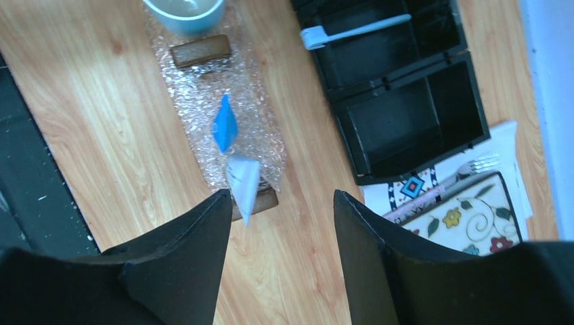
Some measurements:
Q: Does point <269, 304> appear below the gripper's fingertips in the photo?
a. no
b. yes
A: b
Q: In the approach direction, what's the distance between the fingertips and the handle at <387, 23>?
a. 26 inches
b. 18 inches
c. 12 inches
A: c
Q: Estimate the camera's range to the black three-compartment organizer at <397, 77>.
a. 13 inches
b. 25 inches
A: a
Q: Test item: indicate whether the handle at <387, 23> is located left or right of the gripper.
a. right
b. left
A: a
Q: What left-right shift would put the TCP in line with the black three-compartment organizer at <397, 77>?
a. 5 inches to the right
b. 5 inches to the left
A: a
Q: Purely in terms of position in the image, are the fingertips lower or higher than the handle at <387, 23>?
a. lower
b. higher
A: a
